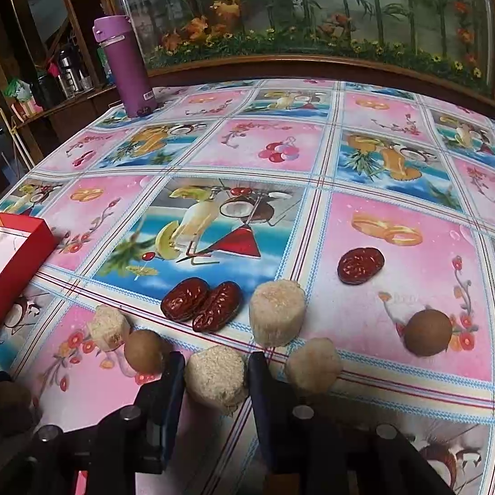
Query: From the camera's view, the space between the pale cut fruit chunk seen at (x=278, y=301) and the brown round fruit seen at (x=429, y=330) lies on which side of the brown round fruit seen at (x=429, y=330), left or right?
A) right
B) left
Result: B
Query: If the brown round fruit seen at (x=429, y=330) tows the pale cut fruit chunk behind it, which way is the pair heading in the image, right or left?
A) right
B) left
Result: A
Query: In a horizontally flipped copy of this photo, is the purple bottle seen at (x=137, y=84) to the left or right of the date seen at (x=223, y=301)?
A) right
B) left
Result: A
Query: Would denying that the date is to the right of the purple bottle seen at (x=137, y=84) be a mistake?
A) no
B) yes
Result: B
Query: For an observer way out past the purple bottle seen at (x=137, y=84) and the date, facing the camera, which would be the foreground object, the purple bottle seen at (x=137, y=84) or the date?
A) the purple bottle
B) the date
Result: A
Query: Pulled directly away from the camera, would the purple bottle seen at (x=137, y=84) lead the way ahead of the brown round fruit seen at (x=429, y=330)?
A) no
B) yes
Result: B
